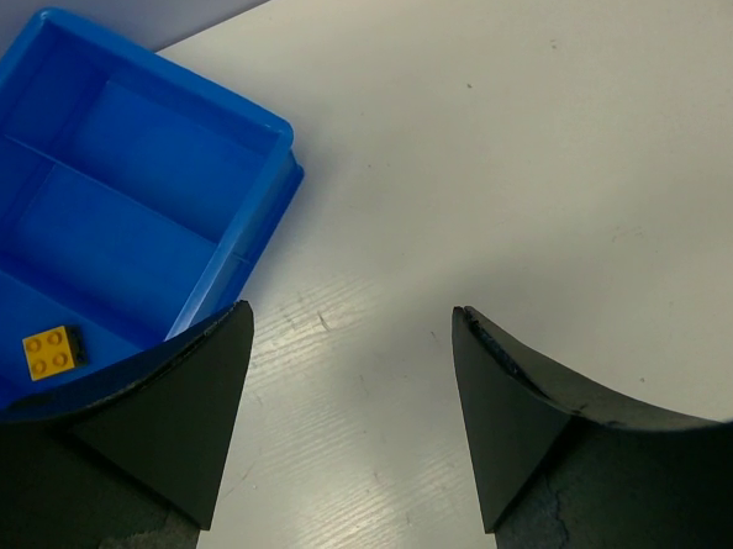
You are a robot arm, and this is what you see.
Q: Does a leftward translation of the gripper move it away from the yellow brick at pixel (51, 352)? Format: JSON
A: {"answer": false}
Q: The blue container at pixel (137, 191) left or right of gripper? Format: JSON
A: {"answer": "left"}
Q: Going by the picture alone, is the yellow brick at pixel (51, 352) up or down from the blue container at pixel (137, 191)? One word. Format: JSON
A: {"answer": "down"}
